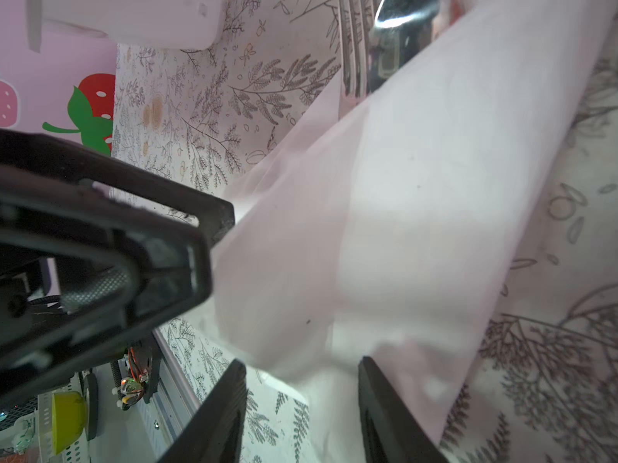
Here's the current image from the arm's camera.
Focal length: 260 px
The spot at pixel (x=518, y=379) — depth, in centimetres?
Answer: approx. 8.3 centimetres
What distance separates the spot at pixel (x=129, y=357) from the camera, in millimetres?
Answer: approx. 324 millimetres
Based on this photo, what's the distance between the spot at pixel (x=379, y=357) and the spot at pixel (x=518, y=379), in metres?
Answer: approx. 0.043 metres
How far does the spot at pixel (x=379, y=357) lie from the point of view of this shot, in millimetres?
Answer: approx. 106 millimetres
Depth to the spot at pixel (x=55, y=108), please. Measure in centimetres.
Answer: approx. 44.9 centimetres
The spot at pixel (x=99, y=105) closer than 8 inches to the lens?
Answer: nope
